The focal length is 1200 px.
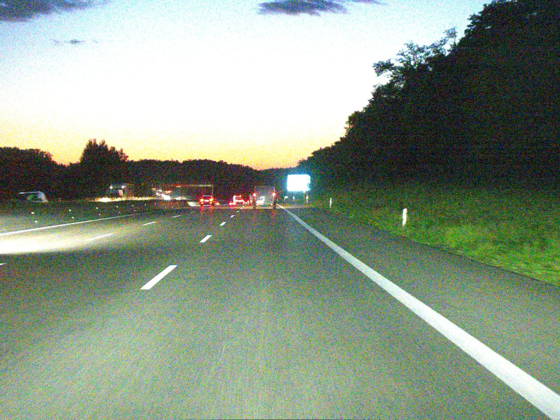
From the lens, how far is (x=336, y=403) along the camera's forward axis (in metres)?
8.78

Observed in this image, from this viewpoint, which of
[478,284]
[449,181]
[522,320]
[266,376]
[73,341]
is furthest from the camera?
[449,181]

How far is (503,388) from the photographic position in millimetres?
9684

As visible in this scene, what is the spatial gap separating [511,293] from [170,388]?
10738 mm

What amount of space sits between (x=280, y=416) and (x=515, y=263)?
19062 mm

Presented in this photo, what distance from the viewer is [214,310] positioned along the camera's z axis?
15.5 metres

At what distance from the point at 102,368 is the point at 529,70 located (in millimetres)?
50196

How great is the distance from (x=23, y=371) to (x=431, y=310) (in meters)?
7.22

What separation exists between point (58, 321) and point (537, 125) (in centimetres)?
4438

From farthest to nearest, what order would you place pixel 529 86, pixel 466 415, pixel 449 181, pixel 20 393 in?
pixel 449 181
pixel 529 86
pixel 20 393
pixel 466 415

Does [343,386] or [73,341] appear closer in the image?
[343,386]

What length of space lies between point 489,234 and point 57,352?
25335 millimetres

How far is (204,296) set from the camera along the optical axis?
57.2 ft

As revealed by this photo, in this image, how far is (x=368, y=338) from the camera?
12.7 m

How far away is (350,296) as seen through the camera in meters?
17.9

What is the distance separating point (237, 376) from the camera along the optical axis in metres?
9.99

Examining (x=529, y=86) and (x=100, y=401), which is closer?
(x=100, y=401)

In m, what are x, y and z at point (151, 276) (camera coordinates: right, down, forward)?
(-2.31, 1.18, 21.51)

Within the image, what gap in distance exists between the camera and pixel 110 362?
10.7 meters

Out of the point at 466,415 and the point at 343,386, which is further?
the point at 343,386

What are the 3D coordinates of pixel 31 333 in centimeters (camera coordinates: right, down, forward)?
(-264, 131, 1274)

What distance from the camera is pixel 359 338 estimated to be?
41.7 feet

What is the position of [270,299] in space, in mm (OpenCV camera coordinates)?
(-141, 1271, 17240)
